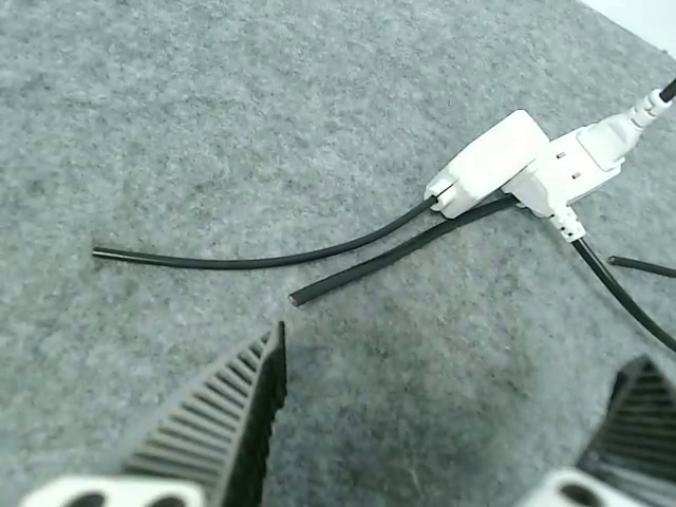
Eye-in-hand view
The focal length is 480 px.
How far is the surface at (399, 374) to the surface at (368, 61)? Reply in plain English.
Answer: The 3D distance between the surface at (399, 374) and the surface at (368, 61) comes to 159 millimeters.
Could you check which is nearer to the camera, the surface at (61, 428) or the surface at (368, 61)? Reply in plain English.
Answer: Of the two, the surface at (61, 428) and the surface at (368, 61), the one nearest the camera is the surface at (61, 428).
I need the actual distance from the surface at (79, 134) to the surface at (61, 428), not the on-screen one. Reply in plain English.
Answer: The distance of the surface at (79, 134) from the surface at (61, 428) is about 102 millimeters.
From this vantage point, how far off is the surface at (202, 452)? Reply in plain English.
Answer: The distance between the camera and the surface at (202, 452) comes out to 77 millimeters.
Range to the surface at (79, 134)? Reply in plain English.
Answer: The surface at (79, 134) is at a depth of 174 millimeters.
Any idea how far the surface at (202, 452) is from the surface at (310, 363)? Reply in plain English.
Answer: Taking depth into account, the surface at (202, 452) and the surface at (310, 363) are 88 millimeters apart.
